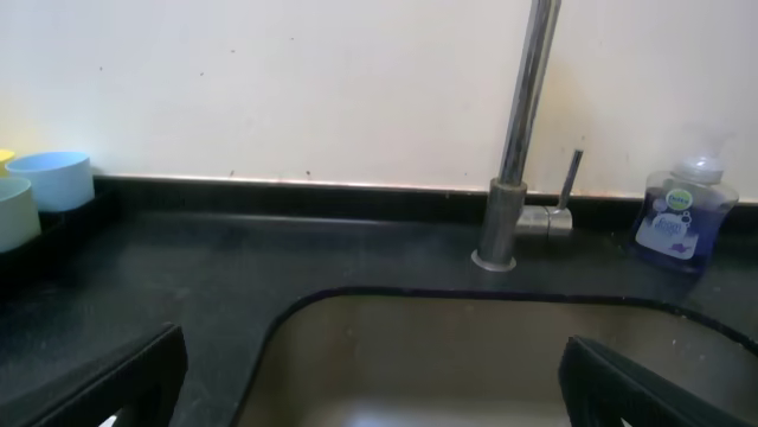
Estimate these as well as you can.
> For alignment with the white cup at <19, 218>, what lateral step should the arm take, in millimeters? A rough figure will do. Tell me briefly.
344 millimeters left to line up with the white cup at <19, 218>.
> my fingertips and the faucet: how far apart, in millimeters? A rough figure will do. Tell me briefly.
Roughly 325 millimeters.
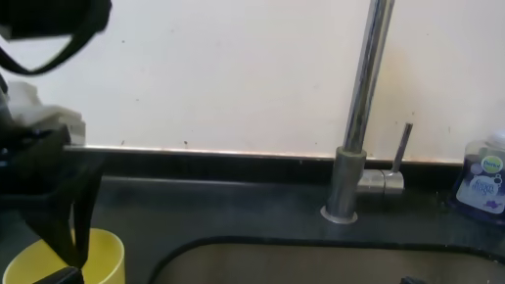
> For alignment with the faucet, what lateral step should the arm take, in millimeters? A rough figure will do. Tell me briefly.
132 millimeters right to line up with the faucet.
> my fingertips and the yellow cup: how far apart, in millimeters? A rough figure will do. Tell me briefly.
Roughly 199 millimeters.
